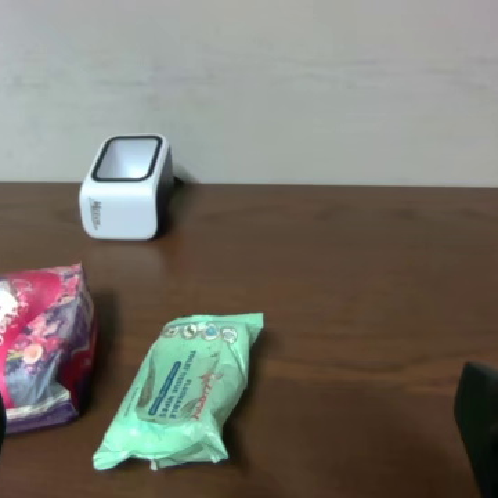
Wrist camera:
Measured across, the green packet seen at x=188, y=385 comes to 0.06 meters.
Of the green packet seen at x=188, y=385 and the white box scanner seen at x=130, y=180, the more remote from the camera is the white box scanner.
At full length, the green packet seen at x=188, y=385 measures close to 0.11 meters.
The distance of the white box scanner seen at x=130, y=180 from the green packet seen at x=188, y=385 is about 0.26 meters.
